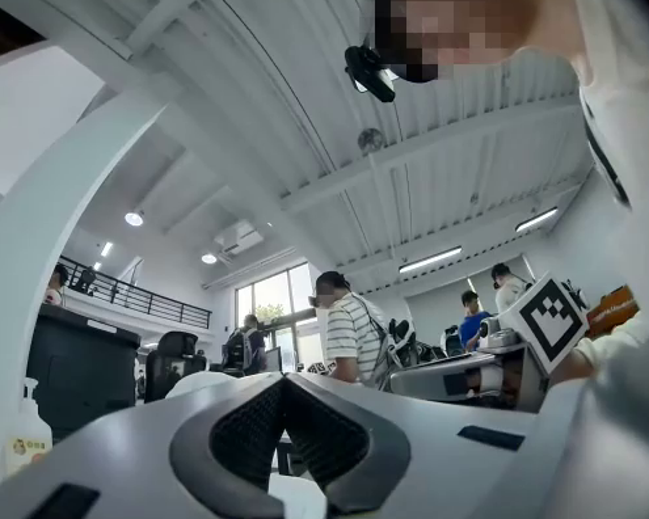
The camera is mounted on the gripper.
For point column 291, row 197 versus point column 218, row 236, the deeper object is point column 218, row 236.
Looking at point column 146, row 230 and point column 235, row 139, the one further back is point column 146, row 230.
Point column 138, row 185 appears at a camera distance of 3.97 m.
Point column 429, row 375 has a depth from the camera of 0.15 m.
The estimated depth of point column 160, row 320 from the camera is 4.60 m.
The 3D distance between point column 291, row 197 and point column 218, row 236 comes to 4.79 m.
